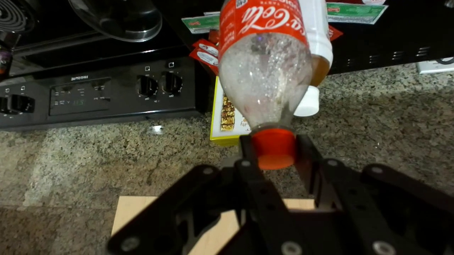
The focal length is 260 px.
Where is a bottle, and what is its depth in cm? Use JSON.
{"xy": [265, 64], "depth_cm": 17.1}
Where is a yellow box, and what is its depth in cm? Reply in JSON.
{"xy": [229, 125], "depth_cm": 52.6}
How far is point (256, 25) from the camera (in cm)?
17.6
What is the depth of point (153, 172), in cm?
69.9
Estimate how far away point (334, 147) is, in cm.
57.8
